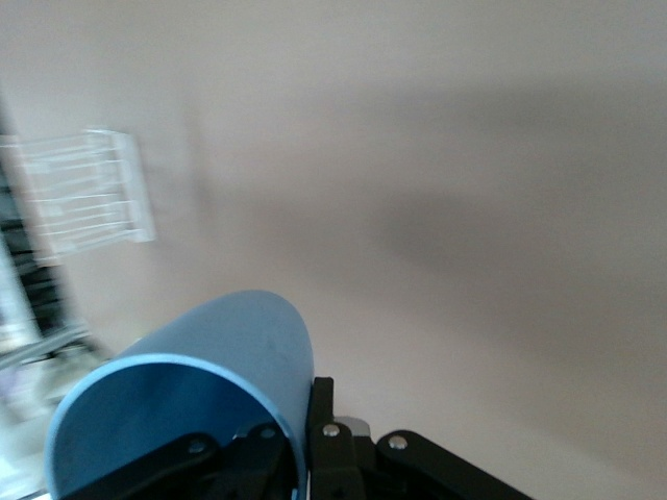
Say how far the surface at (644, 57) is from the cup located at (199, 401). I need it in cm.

36.6

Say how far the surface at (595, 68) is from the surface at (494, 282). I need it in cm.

21.0

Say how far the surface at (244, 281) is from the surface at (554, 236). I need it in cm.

50.2

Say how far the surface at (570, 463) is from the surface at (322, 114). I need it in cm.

48.1

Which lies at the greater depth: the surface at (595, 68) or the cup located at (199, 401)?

surface at (595, 68)

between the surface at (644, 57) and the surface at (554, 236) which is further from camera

surface at (554, 236)

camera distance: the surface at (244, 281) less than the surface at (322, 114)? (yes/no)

no

